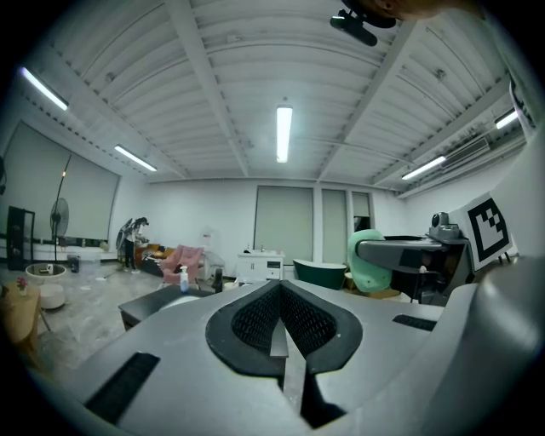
> Does this frame include the soap?
Yes
